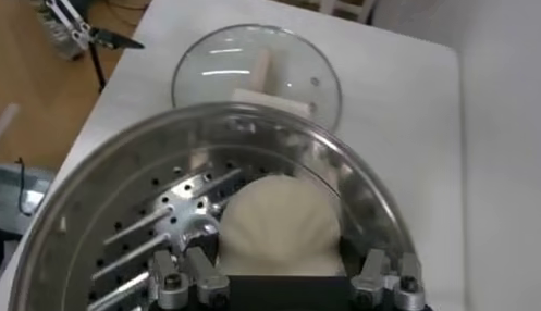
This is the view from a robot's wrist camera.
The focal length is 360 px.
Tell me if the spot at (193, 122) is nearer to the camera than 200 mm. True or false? False.
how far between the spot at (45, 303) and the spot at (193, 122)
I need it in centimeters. The straight-line distance between the spot at (45, 303) and the spot at (193, 122) is 18.5 cm.
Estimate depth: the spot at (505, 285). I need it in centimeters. The spot at (505, 285) lies at roughly 43.3 cm from the camera.
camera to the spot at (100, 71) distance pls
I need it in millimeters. The range from the camera to the spot at (100, 71) is 1212 mm.
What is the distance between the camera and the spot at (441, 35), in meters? The spot at (441, 35) appears at a camera distance of 0.817 m.
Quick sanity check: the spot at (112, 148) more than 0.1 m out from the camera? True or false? True.
